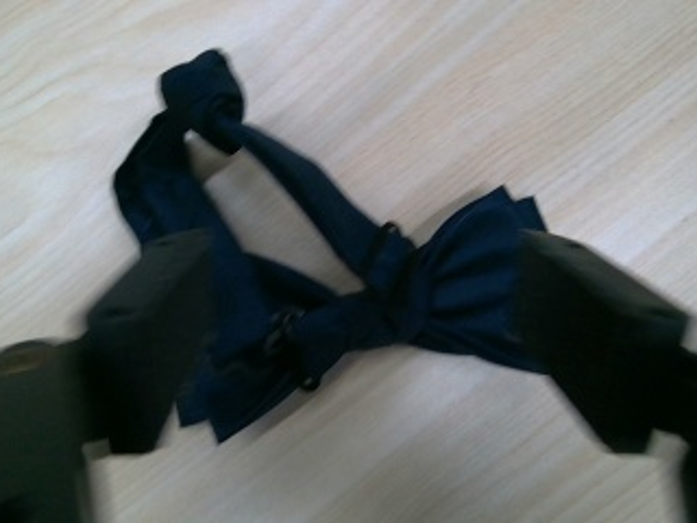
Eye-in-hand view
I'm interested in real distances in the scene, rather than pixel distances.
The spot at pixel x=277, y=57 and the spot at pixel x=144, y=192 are 5.8 cm apart.
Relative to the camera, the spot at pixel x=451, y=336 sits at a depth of 13.3 cm.
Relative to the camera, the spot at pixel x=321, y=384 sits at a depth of 14.3 cm.
